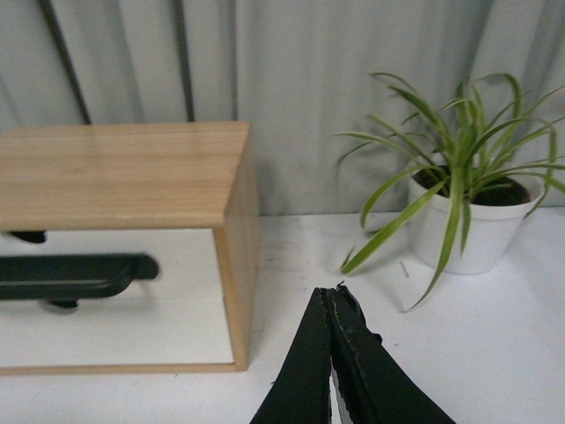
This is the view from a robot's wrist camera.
Input: Find the depth of the white plant pot at (488, 238). Report lengths in centimetres.
Output: 47.3 centimetres
Input: Let me check the distance from the white plant pot at (488, 238) to the spot at pixel (335, 358). Report lengths in centimetres.
Output: 47.3 centimetres
Input: Looking at this photo, what's the depth of the spot at pixel (515, 55), in centimetres?
Output: 48.9 centimetres
Input: The spot at pixel (335, 358) vs the spot at pixel (274, 87), which is nearer the lens?
Output: the spot at pixel (335, 358)
